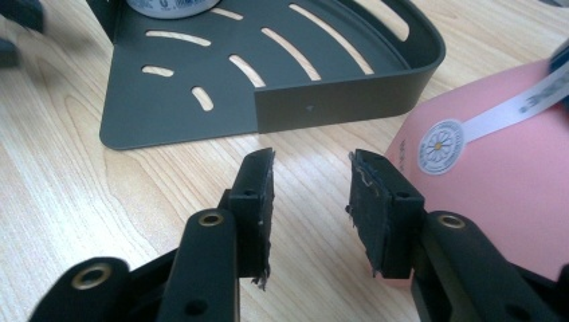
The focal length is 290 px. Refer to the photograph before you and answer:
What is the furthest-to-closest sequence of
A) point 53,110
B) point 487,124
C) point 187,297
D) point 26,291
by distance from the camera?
point 53,110, point 26,291, point 487,124, point 187,297

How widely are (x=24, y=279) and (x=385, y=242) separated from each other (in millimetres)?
175

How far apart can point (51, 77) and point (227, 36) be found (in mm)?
132

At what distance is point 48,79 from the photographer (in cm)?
21.0

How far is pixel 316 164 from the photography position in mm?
180

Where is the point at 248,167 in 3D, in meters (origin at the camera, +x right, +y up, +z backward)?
(-0.011, -0.002, -0.091)

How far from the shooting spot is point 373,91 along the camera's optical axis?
17.2 cm

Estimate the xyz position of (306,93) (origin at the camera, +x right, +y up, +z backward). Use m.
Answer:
(0.013, 0.038, -0.164)

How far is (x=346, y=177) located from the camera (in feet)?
0.577

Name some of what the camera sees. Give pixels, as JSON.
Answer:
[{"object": "pink bottle", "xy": [495, 181]}]

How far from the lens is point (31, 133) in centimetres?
18.7

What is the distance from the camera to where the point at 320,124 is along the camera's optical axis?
0.192 m

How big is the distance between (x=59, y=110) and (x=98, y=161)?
5.5cm

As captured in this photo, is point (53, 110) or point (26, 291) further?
point (53, 110)

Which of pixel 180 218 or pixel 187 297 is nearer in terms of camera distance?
pixel 187 297

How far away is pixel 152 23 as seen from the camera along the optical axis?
0.784 ft

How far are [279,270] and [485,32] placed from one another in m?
0.255

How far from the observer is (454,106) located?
91 millimetres
